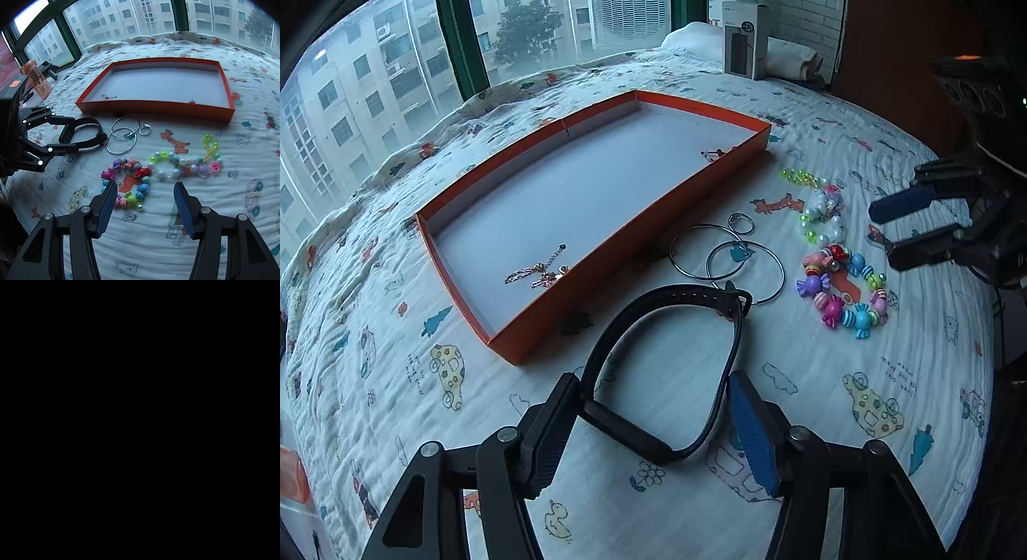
point 215,54 distance to camera (cm):
32
depth reading for point 68,210 (cm):
15
estimated 3D distance, point 215,54 to point 68,210 (cm):
56
measured depth of point 80,212 (cm):
7
point 146,188 distance to camera (cm):
14
point 131,41 depth value (cm):
49
